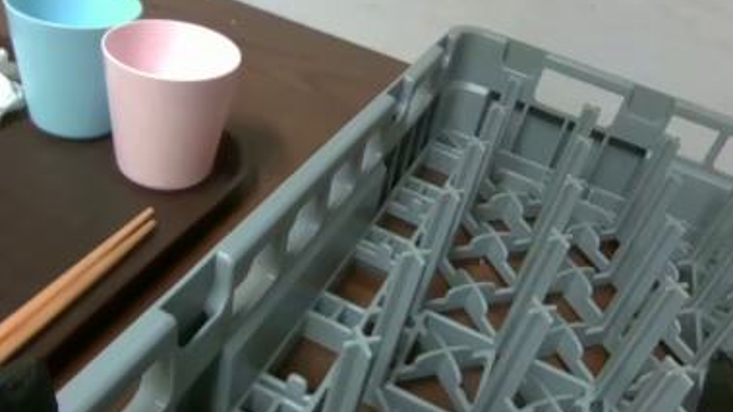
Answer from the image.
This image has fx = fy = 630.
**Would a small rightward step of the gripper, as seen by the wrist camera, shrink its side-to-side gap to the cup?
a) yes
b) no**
b

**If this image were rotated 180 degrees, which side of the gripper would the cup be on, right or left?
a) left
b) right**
b

